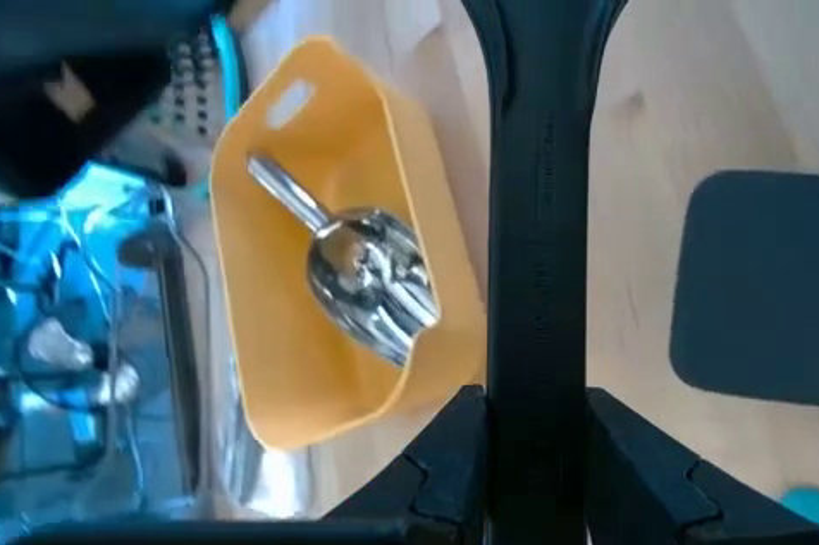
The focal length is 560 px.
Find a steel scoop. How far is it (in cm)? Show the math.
Location: (369, 274)
Endpoints: (308, 271), (401, 222)
Size in pixels = √((401 - 308)² + (271 - 222)²) = 105 px
True size ≈ 6.4 cm
Distance from the camera = focal length · true size / size in pixels = 560 · 6.4 / 105 = 34.1 cm
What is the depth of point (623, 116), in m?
0.26
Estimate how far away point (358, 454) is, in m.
0.38
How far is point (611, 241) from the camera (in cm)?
26.7
